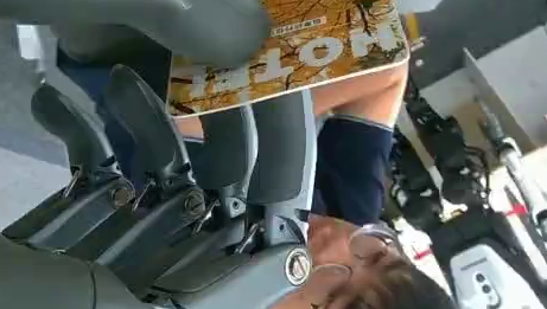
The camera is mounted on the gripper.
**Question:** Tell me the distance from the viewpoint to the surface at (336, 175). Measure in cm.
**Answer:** 66.7 cm

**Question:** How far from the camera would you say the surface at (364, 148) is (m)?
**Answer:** 0.664 m

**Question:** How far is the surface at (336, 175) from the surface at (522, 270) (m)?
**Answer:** 1.154 m

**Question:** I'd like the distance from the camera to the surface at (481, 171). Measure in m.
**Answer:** 1.689 m

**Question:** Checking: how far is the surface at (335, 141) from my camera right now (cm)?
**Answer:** 66.8 cm

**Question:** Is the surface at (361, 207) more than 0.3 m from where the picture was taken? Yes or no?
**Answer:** yes

